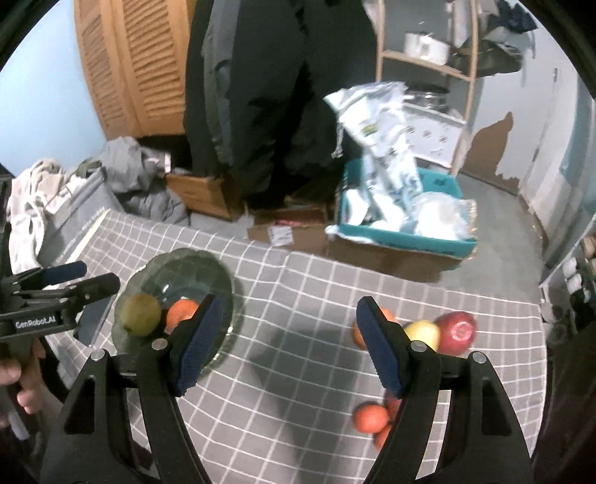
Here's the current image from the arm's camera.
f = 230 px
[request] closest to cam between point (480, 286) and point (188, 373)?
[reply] Point (188, 373)
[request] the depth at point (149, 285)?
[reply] About 37.8 cm
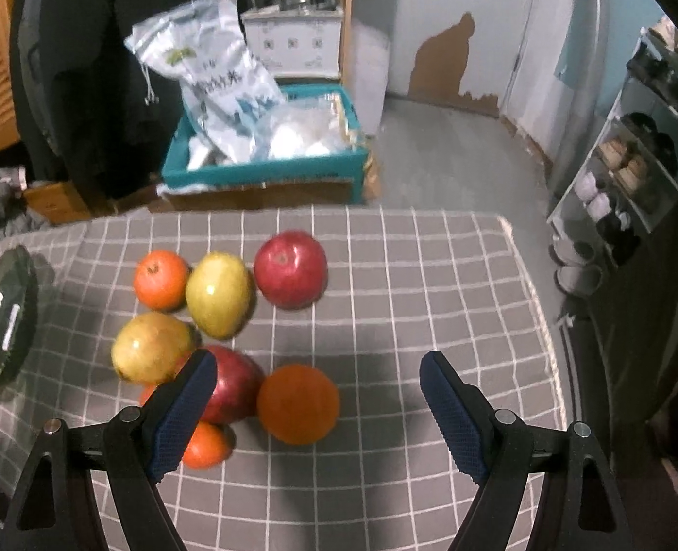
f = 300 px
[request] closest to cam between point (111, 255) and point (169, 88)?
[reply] Point (111, 255)
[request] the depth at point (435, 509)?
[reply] About 19.4 cm
